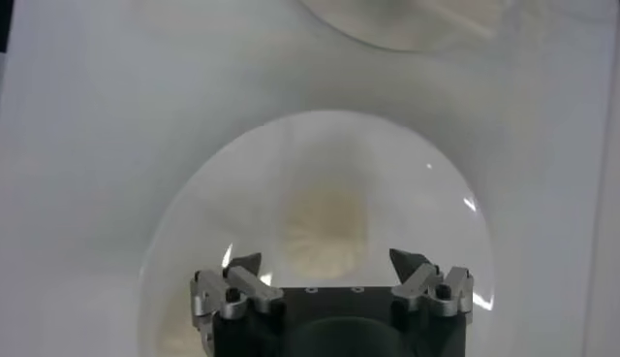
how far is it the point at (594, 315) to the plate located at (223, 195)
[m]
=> About 0.439 metres.
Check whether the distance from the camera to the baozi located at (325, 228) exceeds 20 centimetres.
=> yes
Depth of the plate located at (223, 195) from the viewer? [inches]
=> 9.7 inches or so.
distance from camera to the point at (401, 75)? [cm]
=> Roughly 30.3 centimetres from the viewpoint.
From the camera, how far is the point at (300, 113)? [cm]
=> 27.8 centimetres, roughly.
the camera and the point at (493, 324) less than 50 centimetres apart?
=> yes
